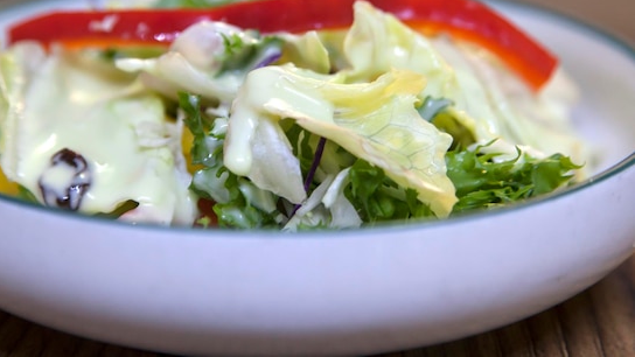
Measured from the camera, the curly lettuce leaf near x=343, y=124 is 25.9 cm away.
Measured point to point, the curly lettuce leaf near x=343, y=124 and the sliced red pepper near x=302, y=19 are 3.7 cm apart.
For the sliced red pepper versus the surface at x=238, y=132, the deeper object is the sliced red pepper.
Comparing the surface at x=583, y=57 with the surface at x=346, y=60, the nearer to the camera is the surface at x=346, y=60.
By my estimate, the surface at x=492, y=91 is 29.8 cm from the camera.
